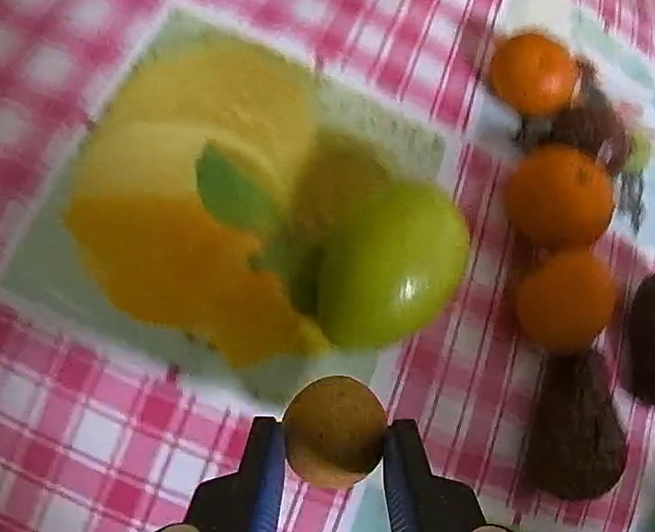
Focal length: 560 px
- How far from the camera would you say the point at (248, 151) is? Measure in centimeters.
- Approximately 17.3 cm
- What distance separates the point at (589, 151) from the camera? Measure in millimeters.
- Approximately 195 mm
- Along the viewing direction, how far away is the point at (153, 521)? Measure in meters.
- Approximately 0.133 m
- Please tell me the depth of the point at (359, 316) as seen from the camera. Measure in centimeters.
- Approximately 14.5 cm
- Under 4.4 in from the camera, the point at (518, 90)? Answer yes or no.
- No
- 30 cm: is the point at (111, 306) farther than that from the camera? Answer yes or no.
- No
